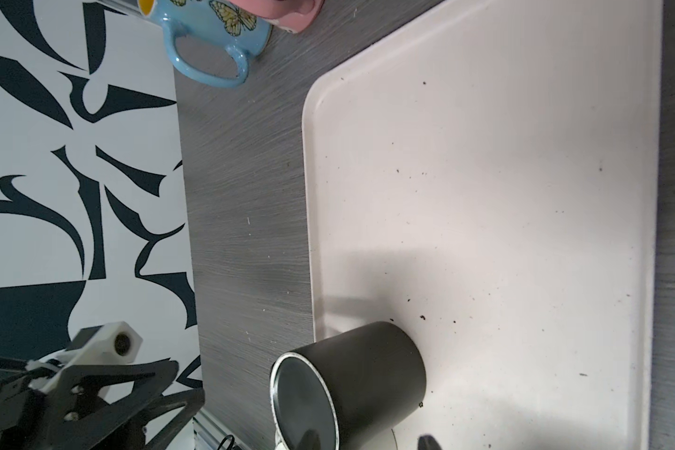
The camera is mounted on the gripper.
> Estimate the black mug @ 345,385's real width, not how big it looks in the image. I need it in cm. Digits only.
7.4
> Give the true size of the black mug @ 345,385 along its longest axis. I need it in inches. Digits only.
4.7
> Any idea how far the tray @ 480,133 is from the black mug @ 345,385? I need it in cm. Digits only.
18.0
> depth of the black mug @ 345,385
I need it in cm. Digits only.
20.5
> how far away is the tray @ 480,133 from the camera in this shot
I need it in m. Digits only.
0.212
